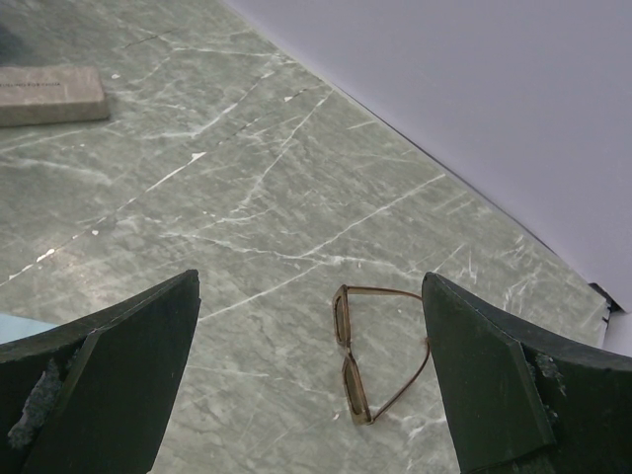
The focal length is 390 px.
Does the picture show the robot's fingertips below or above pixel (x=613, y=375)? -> The robot's fingertips appear above pixel (x=613, y=375) in the picture.
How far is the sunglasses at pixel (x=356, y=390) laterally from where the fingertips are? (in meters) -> For the sunglasses at pixel (x=356, y=390): 0.040 m to the right.
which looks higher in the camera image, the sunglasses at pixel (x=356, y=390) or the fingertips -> In the camera image, the fingertips appear higher than the sunglasses at pixel (x=356, y=390).
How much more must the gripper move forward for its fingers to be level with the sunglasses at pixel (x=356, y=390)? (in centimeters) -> Roughly 5.3 cm.
